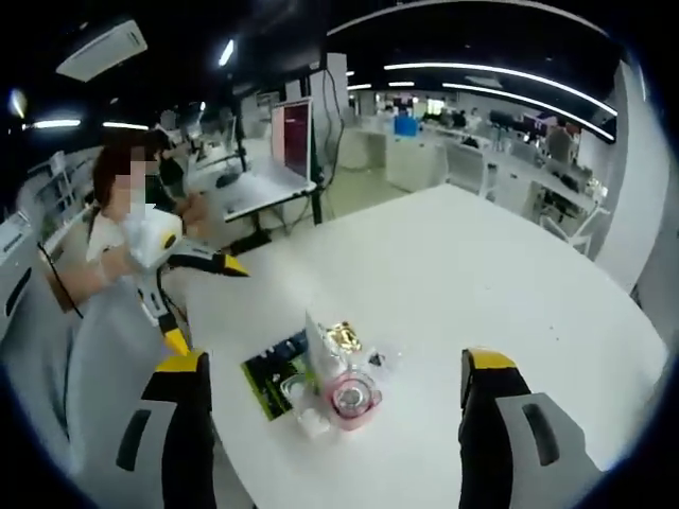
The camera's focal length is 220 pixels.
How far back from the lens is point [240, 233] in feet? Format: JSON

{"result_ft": 5.8}

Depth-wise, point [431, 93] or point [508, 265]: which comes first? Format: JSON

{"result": "point [508, 265]"}

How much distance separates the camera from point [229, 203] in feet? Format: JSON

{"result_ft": 1.9}

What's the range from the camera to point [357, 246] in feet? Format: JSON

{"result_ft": 1.9}

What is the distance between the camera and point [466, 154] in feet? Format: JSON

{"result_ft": 5.0}

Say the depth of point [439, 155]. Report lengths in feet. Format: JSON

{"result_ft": 6.9}

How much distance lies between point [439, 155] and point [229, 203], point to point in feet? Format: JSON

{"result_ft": 7.6}

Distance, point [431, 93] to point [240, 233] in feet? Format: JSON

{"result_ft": 17.5}

